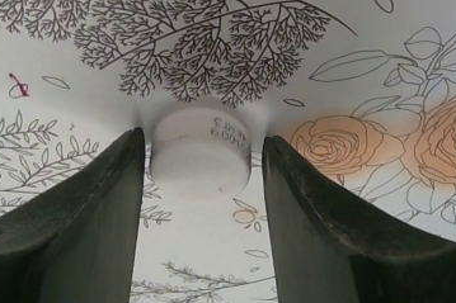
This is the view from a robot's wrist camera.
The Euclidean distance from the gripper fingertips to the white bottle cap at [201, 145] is 12mm.
